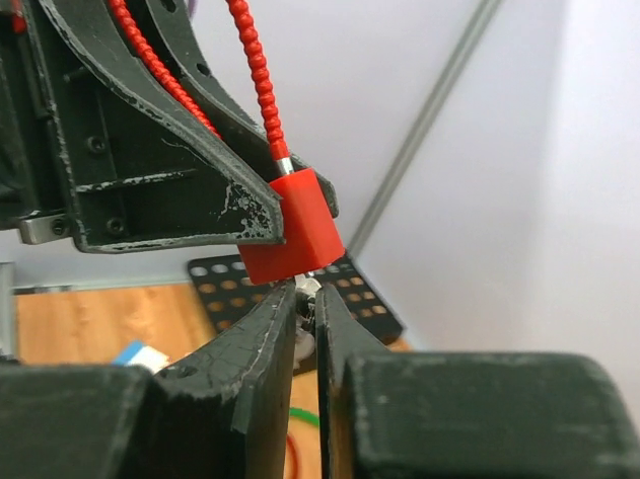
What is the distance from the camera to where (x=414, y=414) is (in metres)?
0.032

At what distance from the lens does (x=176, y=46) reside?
16.9 centimetres

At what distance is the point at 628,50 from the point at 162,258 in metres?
0.847

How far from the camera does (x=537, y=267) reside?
756mm

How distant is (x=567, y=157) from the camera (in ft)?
2.348

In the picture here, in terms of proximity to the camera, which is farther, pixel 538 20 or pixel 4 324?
pixel 538 20

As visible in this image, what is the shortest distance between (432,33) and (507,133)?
0.767 ft

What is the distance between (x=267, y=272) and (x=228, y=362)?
63 mm

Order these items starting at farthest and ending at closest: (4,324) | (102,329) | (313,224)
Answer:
(102,329)
(4,324)
(313,224)

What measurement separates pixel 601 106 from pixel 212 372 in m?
0.792

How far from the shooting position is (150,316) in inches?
29.45

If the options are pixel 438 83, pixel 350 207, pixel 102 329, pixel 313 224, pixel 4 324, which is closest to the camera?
pixel 313 224

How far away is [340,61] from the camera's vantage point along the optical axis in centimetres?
76.0

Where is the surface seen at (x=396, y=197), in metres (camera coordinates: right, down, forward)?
(0.178, -0.097, 1.018)

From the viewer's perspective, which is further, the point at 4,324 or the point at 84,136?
the point at 4,324

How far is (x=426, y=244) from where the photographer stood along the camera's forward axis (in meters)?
0.948

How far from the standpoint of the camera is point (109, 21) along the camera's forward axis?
0.149m

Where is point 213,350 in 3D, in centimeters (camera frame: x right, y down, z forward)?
(-2.1, 2.2, 8.5)

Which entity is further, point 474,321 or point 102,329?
point 474,321

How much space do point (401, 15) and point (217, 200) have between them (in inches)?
29.30

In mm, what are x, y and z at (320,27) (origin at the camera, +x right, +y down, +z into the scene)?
(0, -344, 701)

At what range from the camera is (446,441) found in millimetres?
31

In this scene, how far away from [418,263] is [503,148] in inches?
11.88
